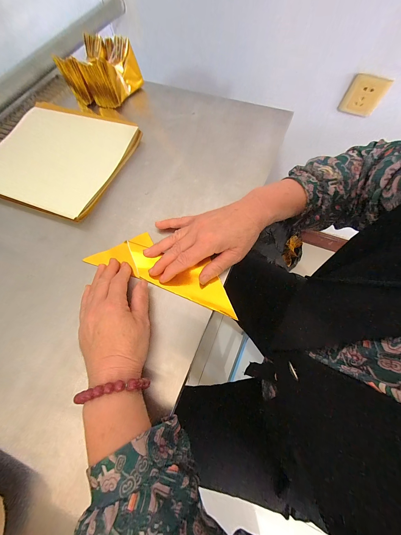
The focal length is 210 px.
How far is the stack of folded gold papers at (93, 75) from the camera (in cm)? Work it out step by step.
Edge pixels: (83, 34), (125, 101)
Real size ≈ 16.6 cm
Size in pixels = √((125 − 83)² + (101 − 34)²) = 79 px
Distance = focal length × real size ÷ size in pixels = 210 × 16.6 ÷ 79 = 44.1 cm
